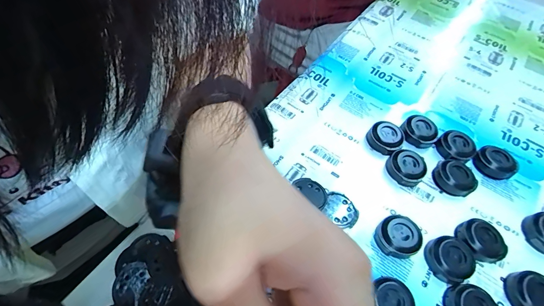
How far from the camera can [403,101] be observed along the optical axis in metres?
0.339

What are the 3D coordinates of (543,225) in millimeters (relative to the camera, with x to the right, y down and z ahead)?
(205, 55, 266)

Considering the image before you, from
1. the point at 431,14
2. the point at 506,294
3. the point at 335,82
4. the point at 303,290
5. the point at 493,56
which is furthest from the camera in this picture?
the point at 431,14

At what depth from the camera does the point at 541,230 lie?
0.265 metres

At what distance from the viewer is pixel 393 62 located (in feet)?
1.208

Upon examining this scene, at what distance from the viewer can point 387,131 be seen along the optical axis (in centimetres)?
29.4

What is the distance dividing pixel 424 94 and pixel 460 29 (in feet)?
0.488

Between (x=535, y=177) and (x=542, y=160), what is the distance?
0.087 ft

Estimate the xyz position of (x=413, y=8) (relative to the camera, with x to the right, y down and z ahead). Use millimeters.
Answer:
(187, -194, 440)

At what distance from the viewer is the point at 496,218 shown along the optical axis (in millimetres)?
275

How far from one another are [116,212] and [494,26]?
1.636 ft

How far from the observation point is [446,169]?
282 mm

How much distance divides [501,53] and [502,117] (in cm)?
11.2

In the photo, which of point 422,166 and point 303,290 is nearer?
point 303,290

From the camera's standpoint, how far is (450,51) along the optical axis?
0.397m

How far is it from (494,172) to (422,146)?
5.9 centimetres

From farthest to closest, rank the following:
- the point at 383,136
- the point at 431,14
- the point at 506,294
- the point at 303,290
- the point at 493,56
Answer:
the point at 431,14
the point at 493,56
the point at 383,136
the point at 506,294
the point at 303,290

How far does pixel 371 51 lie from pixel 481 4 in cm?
22.1

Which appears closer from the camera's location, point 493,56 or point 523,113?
point 523,113

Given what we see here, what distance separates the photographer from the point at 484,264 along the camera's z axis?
24.8 cm

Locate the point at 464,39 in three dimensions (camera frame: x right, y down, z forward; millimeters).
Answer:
(236, -142, 415)

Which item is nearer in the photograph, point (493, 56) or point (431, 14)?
point (493, 56)

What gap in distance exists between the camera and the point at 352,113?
31.9 centimetres
